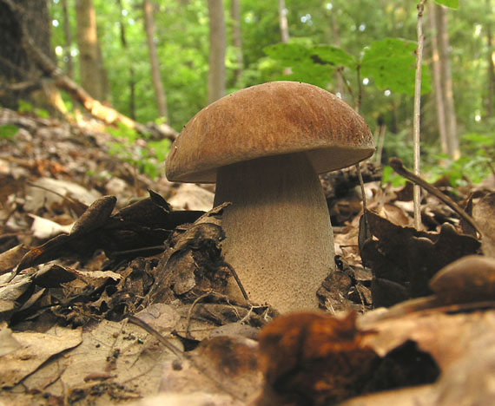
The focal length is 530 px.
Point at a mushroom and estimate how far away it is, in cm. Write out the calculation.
Pixel: (273, 182)
Opposite edges: (266, 83), (283, 311)
Size in the image = √((283 - 266)² + (311 - 83)²) = 229 px
True size ≈ 11.9 cm
Depth = focal length × true size / size in the image = 530 × 11.9 / 229 = 27.5 cm
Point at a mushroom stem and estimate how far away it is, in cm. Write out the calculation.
Pixel: (277, 229)
Opposite edges: (260, 158), (296, 309)
Size in the image = √((296 - 260)² + (309 - 158)²) = 155 px
True size ≈ 8.3 cm
Depth = focal length × true size / size in the image = 530 × 8.3 / 155 = 28.4 cm
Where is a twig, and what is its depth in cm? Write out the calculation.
Pixel: (181, 355)
Opposite edges: (129, 316), (243, 400)
Size in the image = √((243 - 129)² + (400 - 316)²) = 142 px
True size ≈ 5.8 cm
Depth = focal length × true size / size in the image = 530 × 5.8 / 142 = 21.6 cm
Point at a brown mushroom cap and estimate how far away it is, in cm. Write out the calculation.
Pixel: (269, 132)
Opposite edges: (174, 142), (363, 120)
Size in the image = √((363 - 174)² + (142 - 120)²) = 190 px
True size ≈ 9.1 cm
Depth = focal length × true size / size in the image = 530 × 9.1 / 190 = 25.4 cm
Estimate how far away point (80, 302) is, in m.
0.258
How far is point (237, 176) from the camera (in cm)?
28.8
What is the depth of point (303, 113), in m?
0.245
